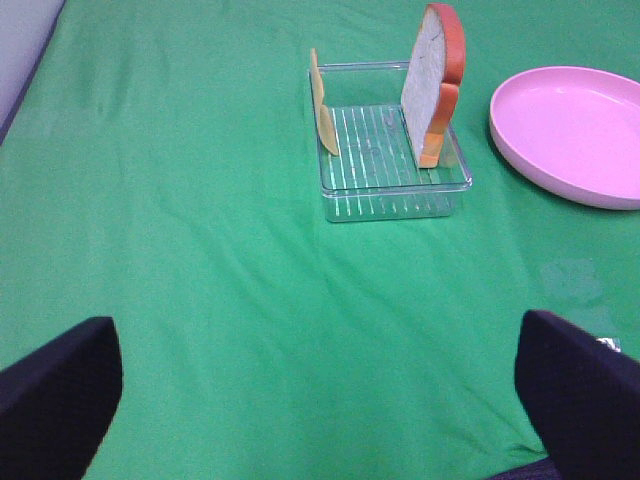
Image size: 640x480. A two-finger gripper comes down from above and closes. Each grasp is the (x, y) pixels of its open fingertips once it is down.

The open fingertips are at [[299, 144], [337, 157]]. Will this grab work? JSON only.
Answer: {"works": true}

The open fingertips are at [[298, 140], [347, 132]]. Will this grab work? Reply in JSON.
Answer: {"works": true}

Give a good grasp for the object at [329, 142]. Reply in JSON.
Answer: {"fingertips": [[304, 143], [340, 142]]}

